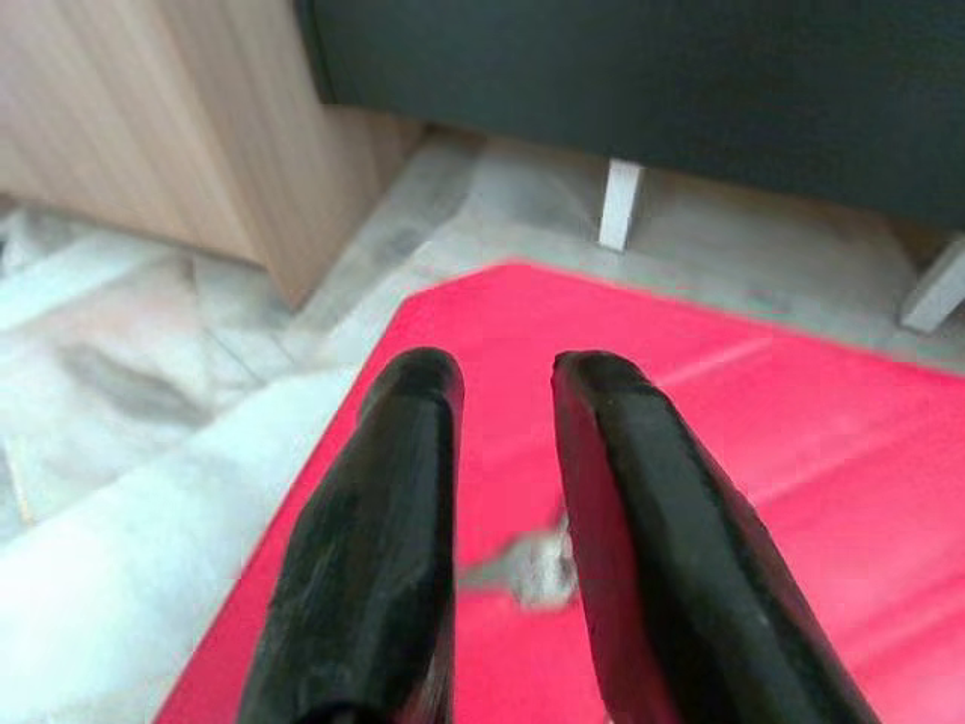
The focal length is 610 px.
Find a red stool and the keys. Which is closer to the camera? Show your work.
Red stool: at (845, 454), depth ≈ 21.4 cm
Keys: at (529, 569), depth ≈ 18.1 cm
Compare the depths: 18.1 < 21.4
Answer: keys
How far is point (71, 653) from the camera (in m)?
0.589
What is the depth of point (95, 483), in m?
0.693
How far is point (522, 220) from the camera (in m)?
0.909
